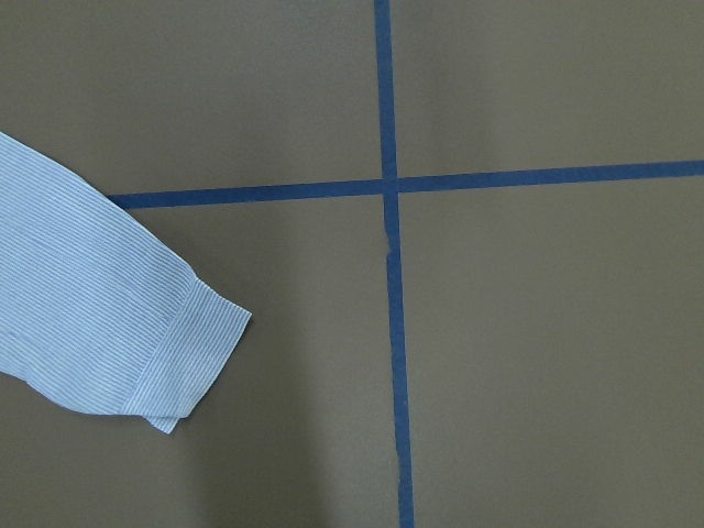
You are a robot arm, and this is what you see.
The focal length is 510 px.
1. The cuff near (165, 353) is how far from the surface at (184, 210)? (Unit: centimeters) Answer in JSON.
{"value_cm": 9.6}
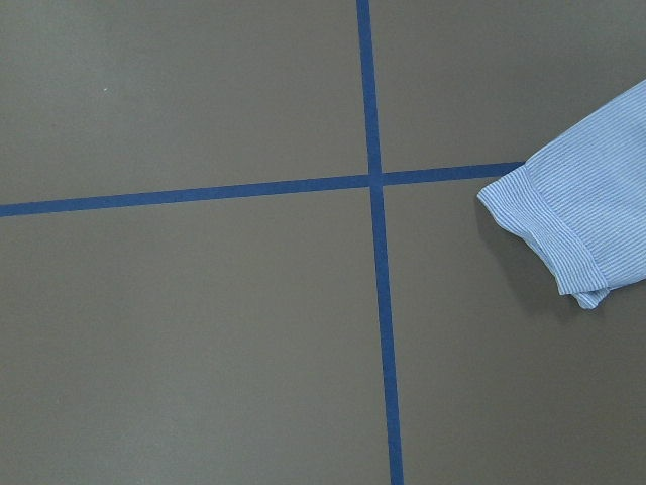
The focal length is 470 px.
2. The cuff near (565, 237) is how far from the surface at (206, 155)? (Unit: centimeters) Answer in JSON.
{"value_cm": 28.0}
